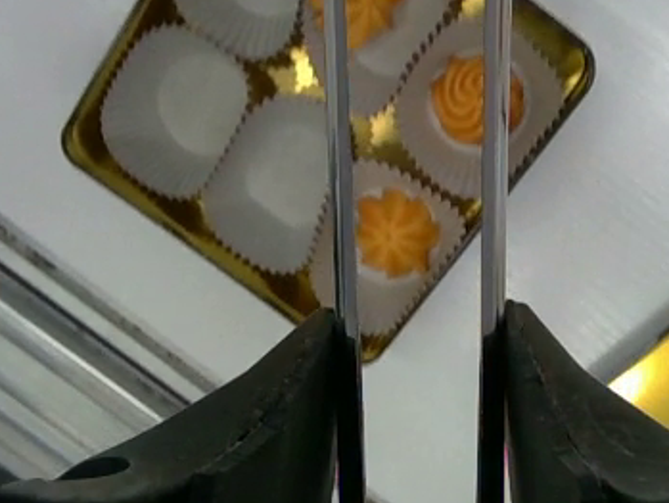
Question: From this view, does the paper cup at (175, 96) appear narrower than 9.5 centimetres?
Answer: yes

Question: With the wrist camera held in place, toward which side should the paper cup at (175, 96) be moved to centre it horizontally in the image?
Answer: right

